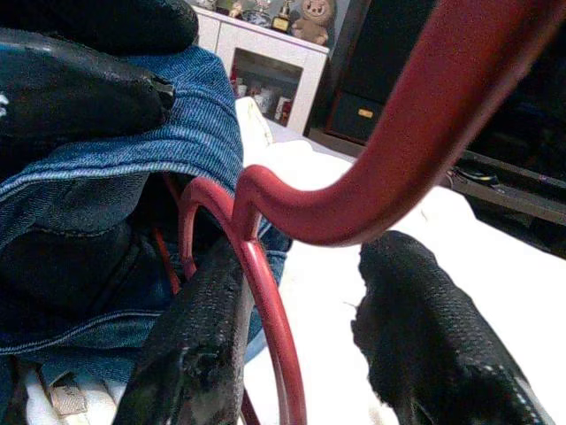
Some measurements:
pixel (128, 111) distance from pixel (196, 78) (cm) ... 4.2
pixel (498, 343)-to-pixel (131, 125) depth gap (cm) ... 3.4
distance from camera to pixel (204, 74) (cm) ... 13.0
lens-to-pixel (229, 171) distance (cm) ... 11.9
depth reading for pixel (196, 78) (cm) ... 12.7
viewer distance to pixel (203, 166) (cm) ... 10.6
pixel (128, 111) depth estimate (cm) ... 9.2
